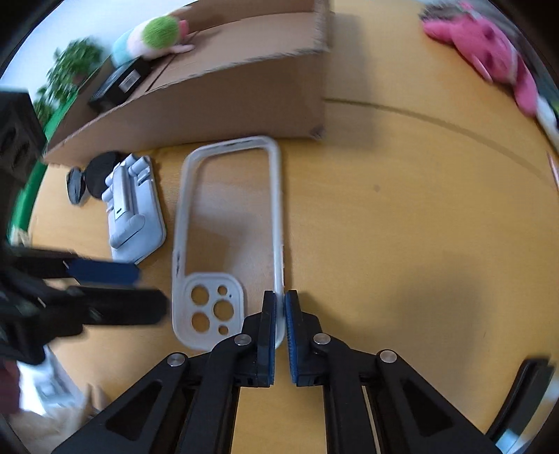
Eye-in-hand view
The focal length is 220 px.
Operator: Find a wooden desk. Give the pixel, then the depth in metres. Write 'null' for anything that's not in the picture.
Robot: 402,217, 0.12 m
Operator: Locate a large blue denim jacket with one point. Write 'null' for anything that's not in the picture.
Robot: null
